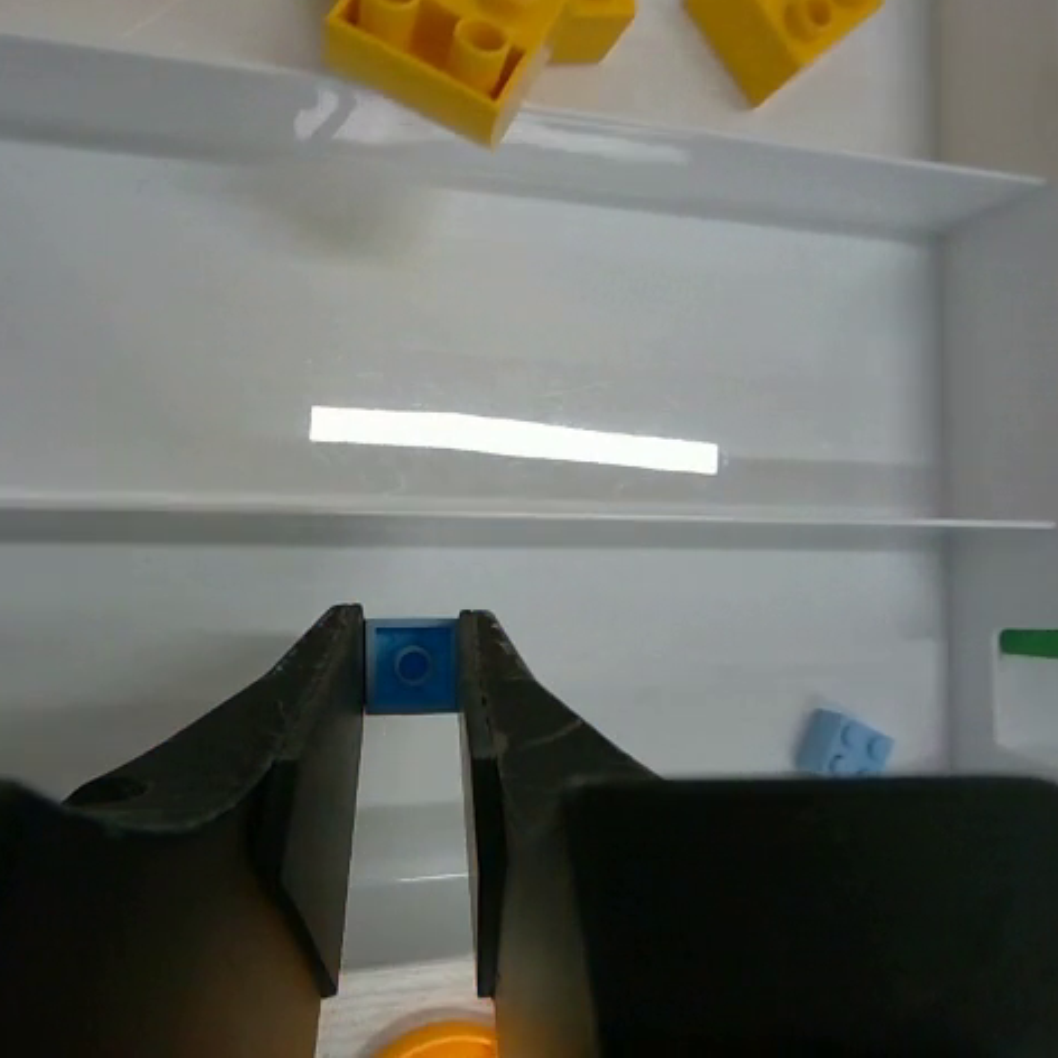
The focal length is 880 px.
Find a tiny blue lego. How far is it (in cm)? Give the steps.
Pixel: (406, 653)
Opposite edges: (412, 619), (412, 713)
Apparent size = 713 - 619 = 94 px
Actual size ≈ 1.5 cm
Depth = focal length · actual size / apparent size = 880 · 1.5 / 94 = 14.0 cm
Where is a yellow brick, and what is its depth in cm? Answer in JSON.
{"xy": [765, 28], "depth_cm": 20.0}
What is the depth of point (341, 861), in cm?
10.7
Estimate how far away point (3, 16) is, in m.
0.17
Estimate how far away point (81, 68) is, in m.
0.16
